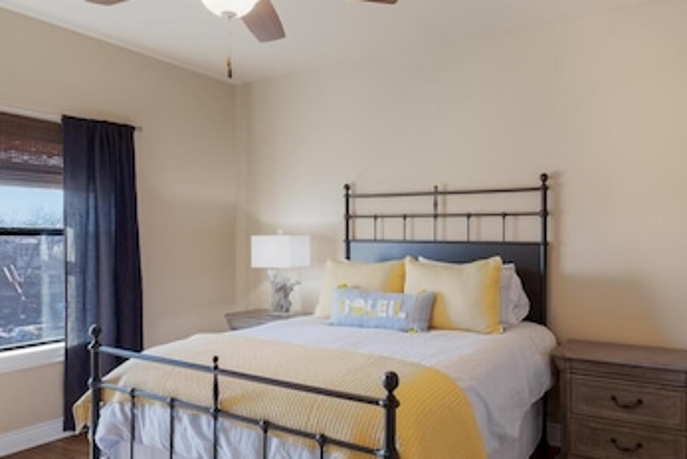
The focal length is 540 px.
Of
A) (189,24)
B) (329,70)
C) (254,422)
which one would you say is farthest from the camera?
(329,70)

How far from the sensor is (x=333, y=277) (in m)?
3.67

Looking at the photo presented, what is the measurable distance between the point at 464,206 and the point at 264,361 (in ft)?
6.82

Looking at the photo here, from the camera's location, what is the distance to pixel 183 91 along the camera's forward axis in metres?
4.55

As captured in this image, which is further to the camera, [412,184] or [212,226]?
[212,226]

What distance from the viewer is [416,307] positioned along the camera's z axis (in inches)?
122

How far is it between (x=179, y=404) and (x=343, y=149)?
2713 mm

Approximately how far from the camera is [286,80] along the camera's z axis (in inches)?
188

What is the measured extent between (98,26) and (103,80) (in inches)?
14.8

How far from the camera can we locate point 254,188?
496cm

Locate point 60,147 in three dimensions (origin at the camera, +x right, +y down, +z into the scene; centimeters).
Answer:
(-191, -55, 376)

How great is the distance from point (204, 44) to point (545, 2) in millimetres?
2378

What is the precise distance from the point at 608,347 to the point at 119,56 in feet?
12.7

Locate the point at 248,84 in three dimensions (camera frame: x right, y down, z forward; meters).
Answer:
(-0.86, -1.33, 5.01)

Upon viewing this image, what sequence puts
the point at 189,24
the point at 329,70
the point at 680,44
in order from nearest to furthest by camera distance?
the point at 680,44 < the point at 189,24 < the point at 329,70

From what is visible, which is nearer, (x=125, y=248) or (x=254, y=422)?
(x=254, y=422)

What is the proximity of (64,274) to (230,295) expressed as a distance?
1561 millimetres

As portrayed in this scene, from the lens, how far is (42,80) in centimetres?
364

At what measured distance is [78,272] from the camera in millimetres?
3703

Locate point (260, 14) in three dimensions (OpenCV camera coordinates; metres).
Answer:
(-0.36, -0.93, 2.38)

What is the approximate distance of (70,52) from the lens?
3.79 meters

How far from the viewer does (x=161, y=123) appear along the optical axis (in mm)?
4378

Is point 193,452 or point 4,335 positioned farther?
point 4,335
